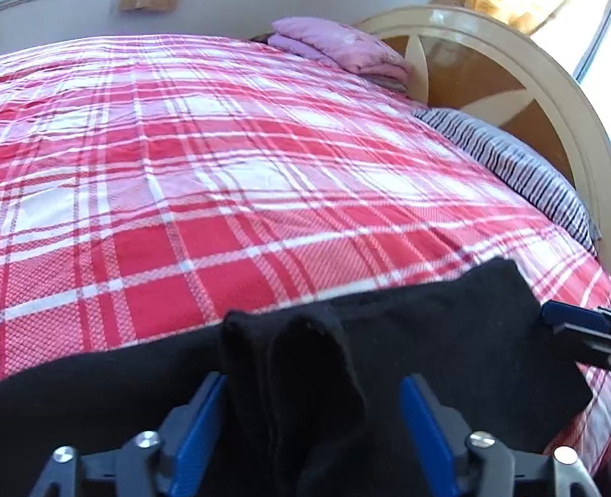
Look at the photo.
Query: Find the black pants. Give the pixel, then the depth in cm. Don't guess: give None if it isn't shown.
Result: 426,351, 15.0 cm
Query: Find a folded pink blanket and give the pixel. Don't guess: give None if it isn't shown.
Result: 340,50
